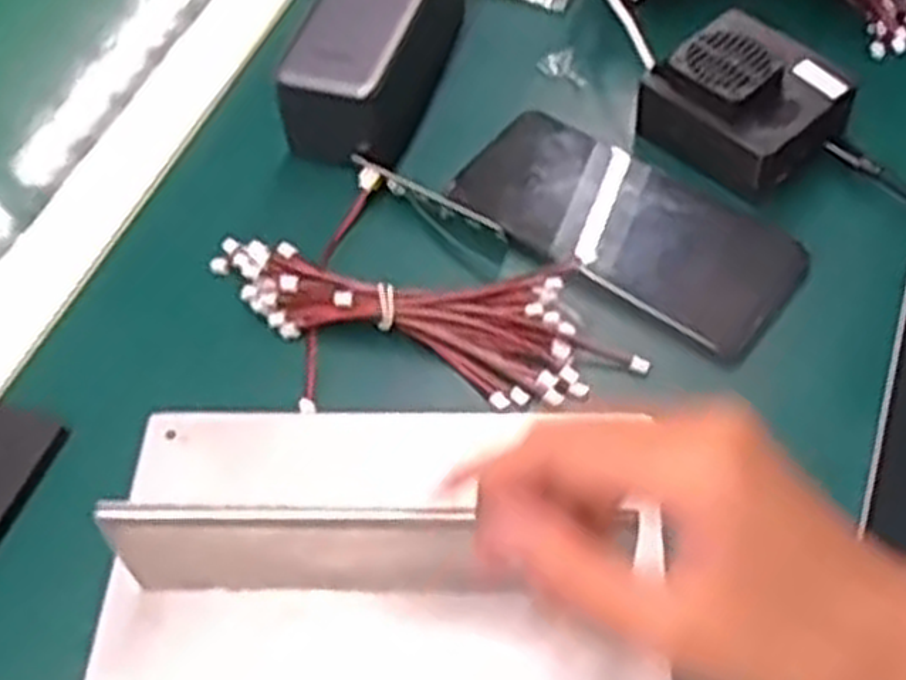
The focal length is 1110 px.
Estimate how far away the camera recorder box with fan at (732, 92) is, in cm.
51.9
